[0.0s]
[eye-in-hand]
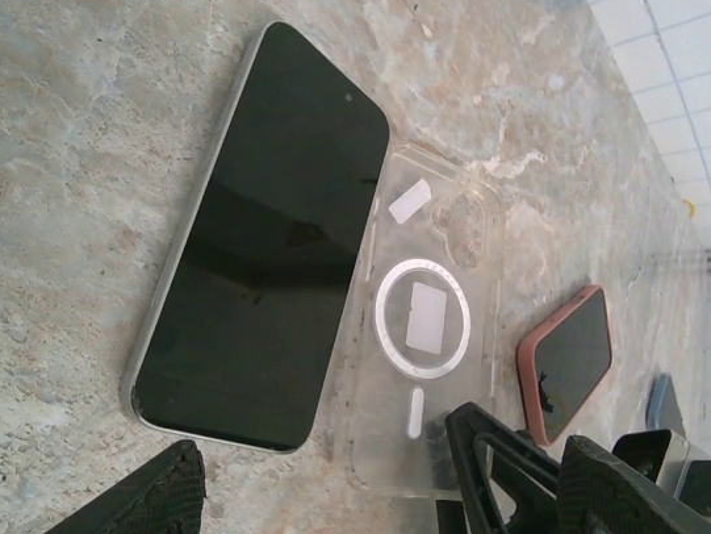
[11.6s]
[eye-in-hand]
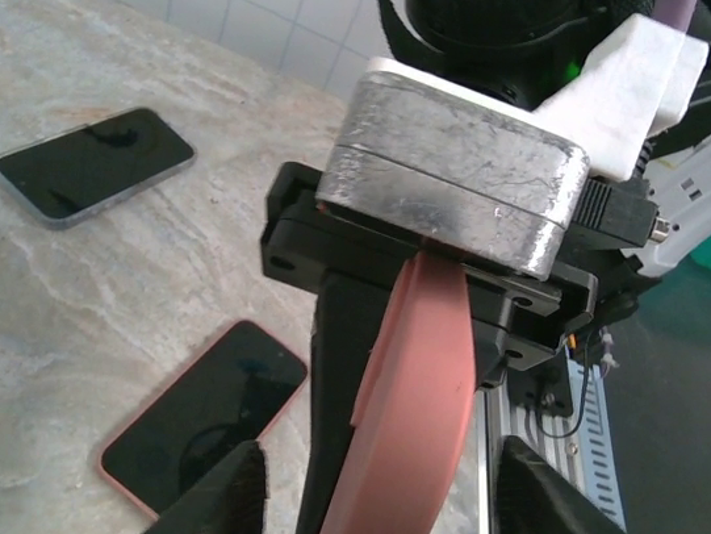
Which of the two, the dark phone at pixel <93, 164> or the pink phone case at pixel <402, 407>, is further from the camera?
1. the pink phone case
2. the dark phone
2
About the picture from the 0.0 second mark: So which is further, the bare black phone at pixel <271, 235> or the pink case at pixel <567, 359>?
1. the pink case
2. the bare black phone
1
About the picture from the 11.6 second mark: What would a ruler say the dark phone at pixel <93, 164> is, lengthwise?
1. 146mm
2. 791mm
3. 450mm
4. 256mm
1
